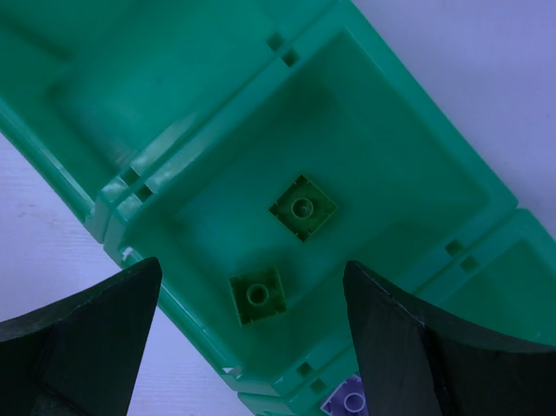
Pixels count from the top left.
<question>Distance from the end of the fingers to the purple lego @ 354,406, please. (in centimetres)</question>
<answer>14.0 centimeters.</answer>
